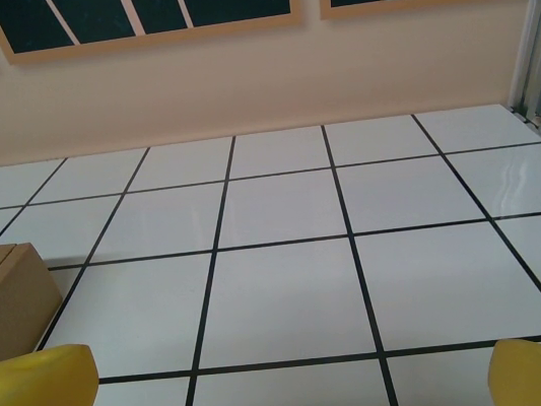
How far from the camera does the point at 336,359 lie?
0.207 metres

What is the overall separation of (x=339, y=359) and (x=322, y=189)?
0.547 feet

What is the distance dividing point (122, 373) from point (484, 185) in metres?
0.291

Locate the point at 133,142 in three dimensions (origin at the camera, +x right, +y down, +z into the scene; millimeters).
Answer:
(-169, -74, 501)

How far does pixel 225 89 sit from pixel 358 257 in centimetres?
28.5

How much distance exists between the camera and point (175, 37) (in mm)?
441

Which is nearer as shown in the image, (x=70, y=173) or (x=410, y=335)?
(x=410, y=335)

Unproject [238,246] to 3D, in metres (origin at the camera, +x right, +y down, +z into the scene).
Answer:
(-0.024, 0.032, 0.296)

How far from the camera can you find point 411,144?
387 millimetres

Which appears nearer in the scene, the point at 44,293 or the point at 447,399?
the point at 447,399

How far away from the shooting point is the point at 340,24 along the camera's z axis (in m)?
0.433

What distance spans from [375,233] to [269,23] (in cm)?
27.0

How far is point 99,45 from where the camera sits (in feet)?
1.462

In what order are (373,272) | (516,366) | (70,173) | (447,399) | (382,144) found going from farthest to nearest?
(70,173), (382,144), (373,272), (447,399), (516,366)

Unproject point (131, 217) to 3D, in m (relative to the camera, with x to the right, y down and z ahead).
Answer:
(-0.120, 0.013, 0.348)

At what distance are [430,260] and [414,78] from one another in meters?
0.280

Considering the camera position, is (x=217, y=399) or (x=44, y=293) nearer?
(x=217, y=399)

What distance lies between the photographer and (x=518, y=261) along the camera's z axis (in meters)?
0.244

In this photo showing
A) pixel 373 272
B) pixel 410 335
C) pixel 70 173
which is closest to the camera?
pixel 410 335

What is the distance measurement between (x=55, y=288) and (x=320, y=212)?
0.196m

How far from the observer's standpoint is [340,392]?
7.54 inches

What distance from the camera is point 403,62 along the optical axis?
452 millimetres

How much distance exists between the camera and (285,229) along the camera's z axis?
0.304m
